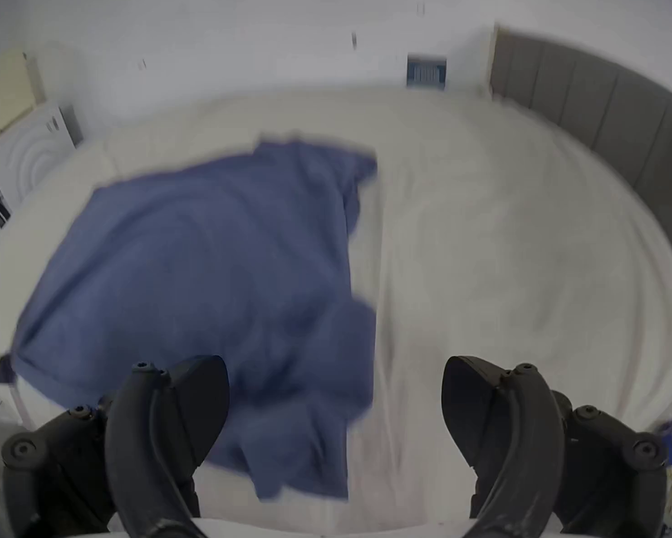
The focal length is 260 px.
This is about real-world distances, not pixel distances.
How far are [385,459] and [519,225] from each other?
1.165ft

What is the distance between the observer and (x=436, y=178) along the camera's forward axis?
0.401 m

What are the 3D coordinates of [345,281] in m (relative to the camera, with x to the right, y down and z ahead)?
(0.010, 0.013, 0.273)

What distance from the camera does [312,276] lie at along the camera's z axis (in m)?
0.280

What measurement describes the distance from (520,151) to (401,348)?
1.859ft

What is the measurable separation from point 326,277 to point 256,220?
0.139 meters

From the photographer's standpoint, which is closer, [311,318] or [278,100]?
[311,318]

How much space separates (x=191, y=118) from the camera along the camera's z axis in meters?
0.749

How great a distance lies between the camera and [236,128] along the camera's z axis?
23.80 inches

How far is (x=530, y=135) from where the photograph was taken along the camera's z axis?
533 mm

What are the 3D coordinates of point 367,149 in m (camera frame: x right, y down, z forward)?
(0.064, -0.240, 0.478)

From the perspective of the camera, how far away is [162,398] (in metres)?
0.059

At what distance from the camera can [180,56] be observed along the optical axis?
0.721m

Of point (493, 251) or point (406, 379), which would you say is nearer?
point (406, 379)

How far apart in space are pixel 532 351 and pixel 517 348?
20 millimetres

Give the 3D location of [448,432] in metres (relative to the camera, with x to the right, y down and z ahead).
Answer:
(0.095, 0.143, 0.182)

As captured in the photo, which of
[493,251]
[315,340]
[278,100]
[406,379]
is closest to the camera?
[406,379]

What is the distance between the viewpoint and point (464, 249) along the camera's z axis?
304 millimetres

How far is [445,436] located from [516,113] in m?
0.982

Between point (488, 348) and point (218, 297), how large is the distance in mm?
290

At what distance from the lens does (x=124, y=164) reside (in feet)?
1.716

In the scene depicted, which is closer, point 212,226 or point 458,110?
point 212,226

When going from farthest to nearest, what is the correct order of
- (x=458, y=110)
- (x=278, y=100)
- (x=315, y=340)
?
(x=278, y=100)
(x=458, y=110)
(x=315, y=340)
